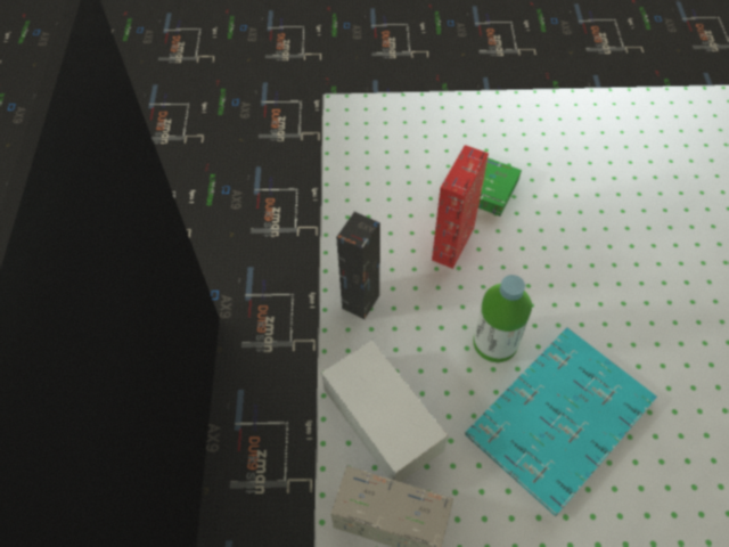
Please give distance of the spot at (563, 511) from the box @ (458, 205). Use a full sentence.
=> The direct distance between the spot at (563, 511) and the box @ (458, 205) works out to 0.416 m.
Please give distance of the bottle @ (502, 319) from the spot at (440, 501). Use a full sentence.
=> The direct distance between the bottle @ (502, 319) and the spot at (440, 501) works out to 0.240 m.
Please give distance of the spot at (468, 429) from the spot at (393, 258). Use a full sentence.
=> The direct distance between the spot at (468, 429) and the spot at (393, 258) works out to 0.296 m.
Please give distance of the spot at (104, 101) from the spot at (139, 348). Use a full sentence.
=> The direct distance between the spot at (104, 101) and the spot at (139, 348) works out to 0.438 m.
If I'm looking through this camera, how far away is the bottle @ (502, 319)? Use a full sentence.
=> In camera coordinates, the bottle @ (502, 319) has a depth of 0.933 m.
Less than 0.72 m from the camera: is that where the box @ (458, 205) is?
=> No
